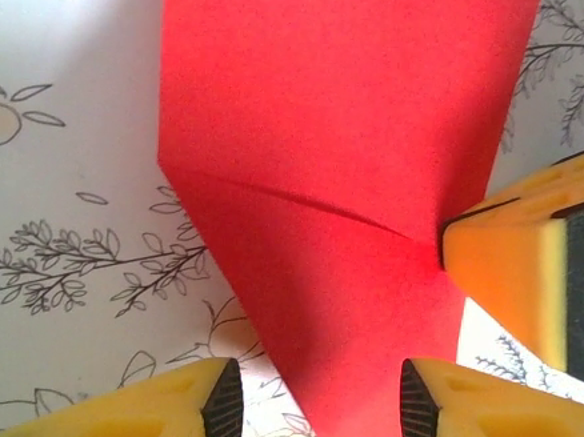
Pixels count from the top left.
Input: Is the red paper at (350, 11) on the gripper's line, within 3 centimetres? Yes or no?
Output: No.
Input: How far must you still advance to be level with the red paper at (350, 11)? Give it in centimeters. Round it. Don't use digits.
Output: Six centimetres.
